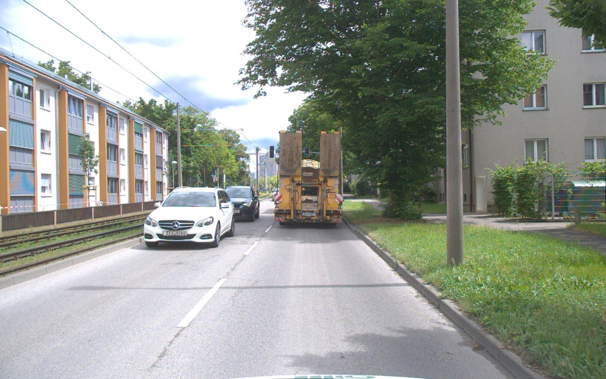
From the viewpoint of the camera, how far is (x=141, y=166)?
165ft

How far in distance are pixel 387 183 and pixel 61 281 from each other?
15036 mm

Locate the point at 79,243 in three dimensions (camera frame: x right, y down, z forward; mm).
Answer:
(-7078, 1685, 15773)

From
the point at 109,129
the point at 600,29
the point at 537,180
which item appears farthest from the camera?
the point at 109,129

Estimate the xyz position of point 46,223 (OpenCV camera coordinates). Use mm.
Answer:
(-11096, 1511, 21655)

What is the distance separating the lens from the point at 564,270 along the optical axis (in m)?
6.70

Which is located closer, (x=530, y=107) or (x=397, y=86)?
(x=397, y=86)

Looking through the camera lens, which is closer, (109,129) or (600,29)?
(600,29)

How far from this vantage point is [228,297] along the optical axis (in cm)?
715

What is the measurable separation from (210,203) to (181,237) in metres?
2.50

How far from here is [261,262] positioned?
34.8 ft

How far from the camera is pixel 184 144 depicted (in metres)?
63.2

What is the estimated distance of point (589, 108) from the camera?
2529cm

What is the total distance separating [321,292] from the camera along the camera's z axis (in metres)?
7.64

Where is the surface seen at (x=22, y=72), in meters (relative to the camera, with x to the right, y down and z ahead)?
(-16.58, -6.32, 29.57)

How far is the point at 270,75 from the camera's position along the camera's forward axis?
2306cm

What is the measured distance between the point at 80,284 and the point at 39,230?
1469 cm

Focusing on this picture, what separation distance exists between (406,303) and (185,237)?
706cm

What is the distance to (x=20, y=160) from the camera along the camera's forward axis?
2882cm

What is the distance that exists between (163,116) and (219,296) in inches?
2340

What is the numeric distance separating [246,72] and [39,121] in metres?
16.0

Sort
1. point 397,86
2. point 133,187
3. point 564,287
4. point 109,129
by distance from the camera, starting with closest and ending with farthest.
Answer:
point 564,287 → point 397,86 → point 109,129 → point 133,187
